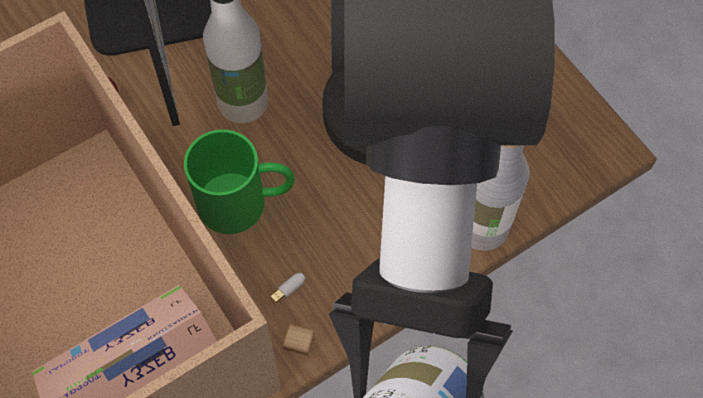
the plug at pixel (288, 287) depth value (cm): 110.8
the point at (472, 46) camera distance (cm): 57.7
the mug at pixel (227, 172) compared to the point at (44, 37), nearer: point at (44, 37)
